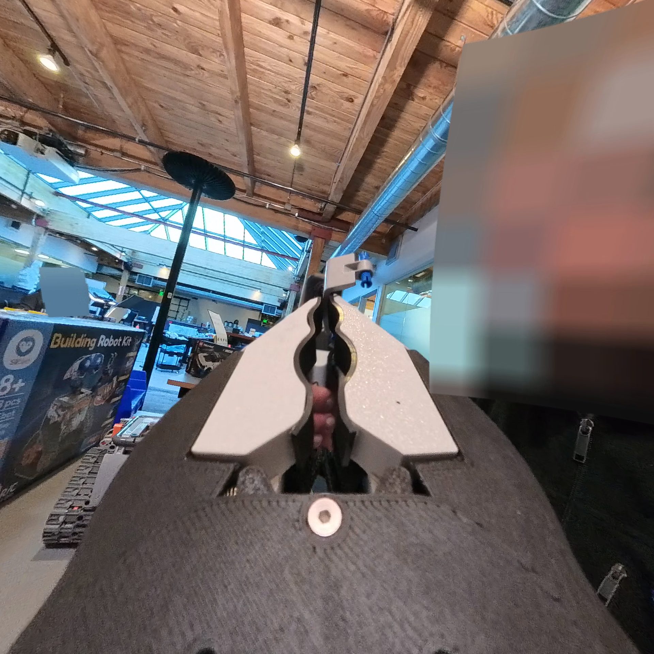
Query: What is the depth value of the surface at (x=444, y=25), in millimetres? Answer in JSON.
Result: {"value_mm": 1935}
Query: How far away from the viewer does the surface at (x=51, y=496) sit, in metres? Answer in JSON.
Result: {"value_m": 0.355}
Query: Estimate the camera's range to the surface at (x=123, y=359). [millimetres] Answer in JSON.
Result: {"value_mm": 509}
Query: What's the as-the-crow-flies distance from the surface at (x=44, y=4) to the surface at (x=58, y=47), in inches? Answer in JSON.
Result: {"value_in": 18.0}
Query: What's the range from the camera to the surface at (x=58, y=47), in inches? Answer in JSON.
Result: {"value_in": 107.2}
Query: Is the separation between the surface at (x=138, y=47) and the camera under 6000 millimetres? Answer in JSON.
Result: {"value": true}
